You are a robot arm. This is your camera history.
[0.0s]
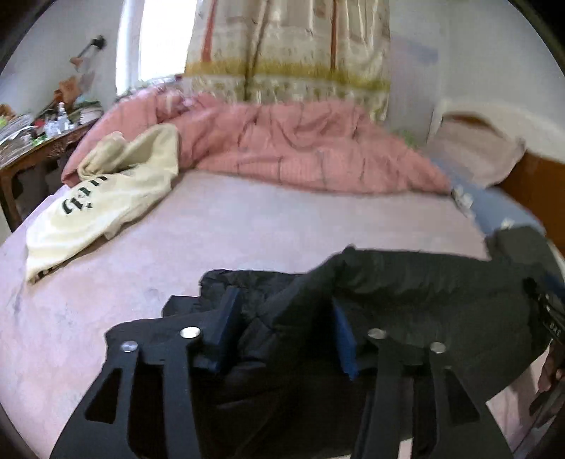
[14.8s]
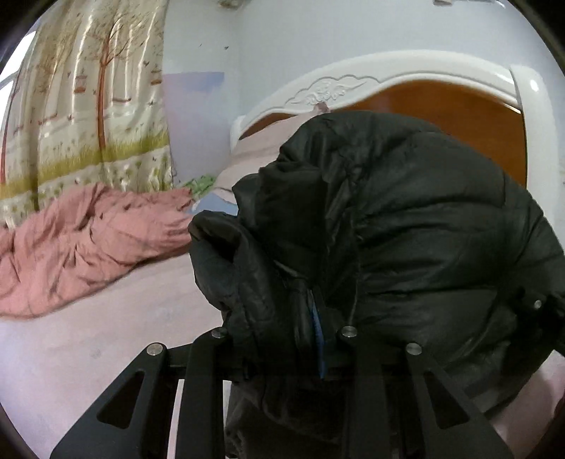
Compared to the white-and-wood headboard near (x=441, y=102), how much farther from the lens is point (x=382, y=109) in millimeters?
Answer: Estimated 149 mm.
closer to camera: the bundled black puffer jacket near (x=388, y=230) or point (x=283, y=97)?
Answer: Should be the bundled black puffer jacket near (x=388, y=230).
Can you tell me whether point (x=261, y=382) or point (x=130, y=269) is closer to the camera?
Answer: Looks like point (x=261, y=382).
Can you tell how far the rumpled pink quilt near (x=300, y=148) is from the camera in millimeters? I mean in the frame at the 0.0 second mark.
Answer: 632 mm or so.
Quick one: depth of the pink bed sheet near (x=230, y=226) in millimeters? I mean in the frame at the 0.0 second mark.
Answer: Depth: 400 mm.
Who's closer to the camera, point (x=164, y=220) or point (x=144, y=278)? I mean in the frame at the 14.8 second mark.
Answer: Point (x=144, y=278), I think.
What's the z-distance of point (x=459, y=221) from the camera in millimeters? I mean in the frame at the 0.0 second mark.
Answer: It's 495 mm away.
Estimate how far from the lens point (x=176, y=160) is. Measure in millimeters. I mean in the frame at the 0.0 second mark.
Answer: About 516 mm.
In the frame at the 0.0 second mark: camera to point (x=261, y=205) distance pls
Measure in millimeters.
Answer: The depth is 470 mm.
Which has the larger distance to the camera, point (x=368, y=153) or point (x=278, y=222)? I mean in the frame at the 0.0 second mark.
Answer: point (x=368, y=153)
